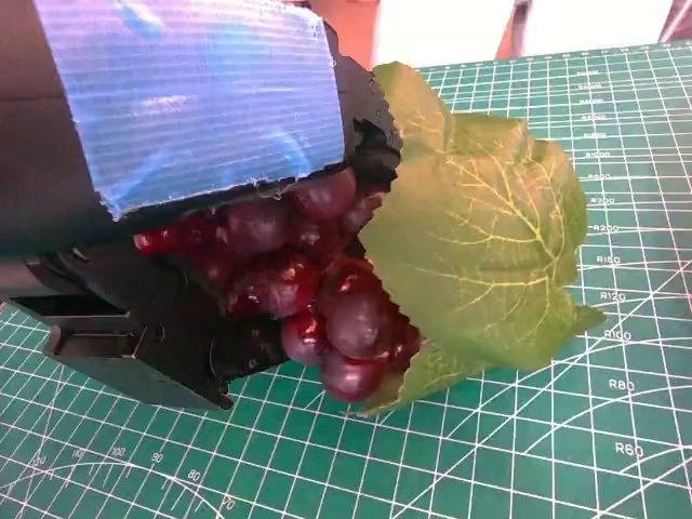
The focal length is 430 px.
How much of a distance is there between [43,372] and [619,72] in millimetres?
304

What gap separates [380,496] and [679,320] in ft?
0.324

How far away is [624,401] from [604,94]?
0.163m

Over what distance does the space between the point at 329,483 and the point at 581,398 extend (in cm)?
7.2

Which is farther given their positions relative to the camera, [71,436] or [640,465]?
[71,436]

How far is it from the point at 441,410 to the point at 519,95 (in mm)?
180

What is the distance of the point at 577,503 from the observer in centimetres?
9.8

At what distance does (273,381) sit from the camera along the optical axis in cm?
14.3

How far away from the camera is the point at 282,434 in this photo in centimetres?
12.9

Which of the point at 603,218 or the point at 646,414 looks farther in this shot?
the point at 603,218

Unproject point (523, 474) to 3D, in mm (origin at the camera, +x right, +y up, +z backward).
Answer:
(45, -53, -105)

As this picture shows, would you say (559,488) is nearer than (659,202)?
Yes

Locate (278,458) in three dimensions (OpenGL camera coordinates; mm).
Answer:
(-19, -58, -124)

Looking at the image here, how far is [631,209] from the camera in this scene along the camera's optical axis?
154 millimetres

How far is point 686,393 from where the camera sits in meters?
0.109

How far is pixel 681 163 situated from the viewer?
0.535 feet

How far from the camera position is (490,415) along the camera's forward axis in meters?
0.117

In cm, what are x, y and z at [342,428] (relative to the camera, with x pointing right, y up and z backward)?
(-0.1, -4.9, -12.5)

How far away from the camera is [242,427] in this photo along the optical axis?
134 millimetres

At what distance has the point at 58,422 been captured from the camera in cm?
15.3

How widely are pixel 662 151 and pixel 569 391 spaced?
117mm
